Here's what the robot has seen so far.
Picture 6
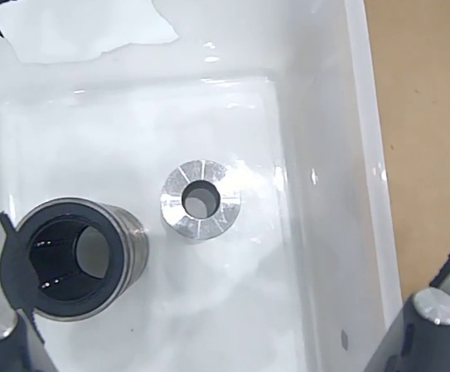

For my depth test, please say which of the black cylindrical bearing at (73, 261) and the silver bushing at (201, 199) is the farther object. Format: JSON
{"answer": "black cylindrical bearing"}
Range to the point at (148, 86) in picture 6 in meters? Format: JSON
{"answer_m": 0.240}
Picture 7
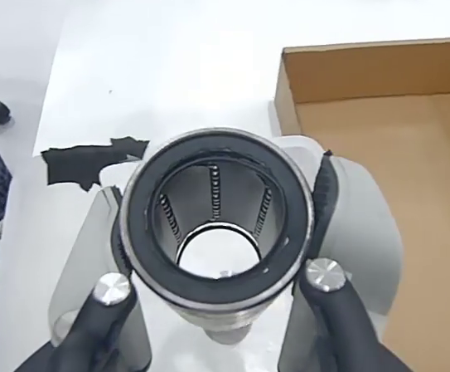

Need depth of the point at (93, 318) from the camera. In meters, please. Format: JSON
{"answer_m": 0.081}
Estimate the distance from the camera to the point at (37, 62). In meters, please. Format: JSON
{"answer_m": 1.302}
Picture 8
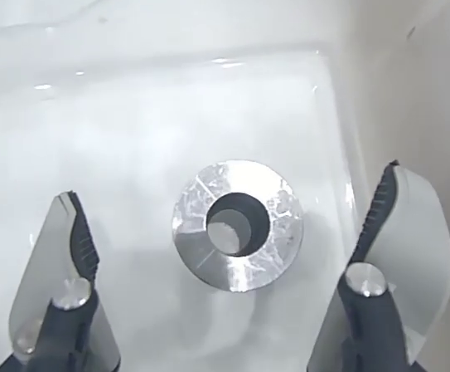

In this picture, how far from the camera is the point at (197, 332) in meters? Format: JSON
{"answer_m": 0.157}
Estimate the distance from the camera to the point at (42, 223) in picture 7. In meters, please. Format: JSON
{"answer_m": 0.270}
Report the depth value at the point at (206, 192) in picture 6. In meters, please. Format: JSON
{"answer_m": 0.192}
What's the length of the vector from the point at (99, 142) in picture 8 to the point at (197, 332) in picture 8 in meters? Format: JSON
{"answer_m": 0.088}
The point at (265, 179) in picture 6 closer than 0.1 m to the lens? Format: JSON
{"answer": false}
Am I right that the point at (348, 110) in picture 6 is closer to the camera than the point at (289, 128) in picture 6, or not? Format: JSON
{"answer": true}
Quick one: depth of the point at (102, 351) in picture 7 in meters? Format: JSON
{"answer_m": 0.076}
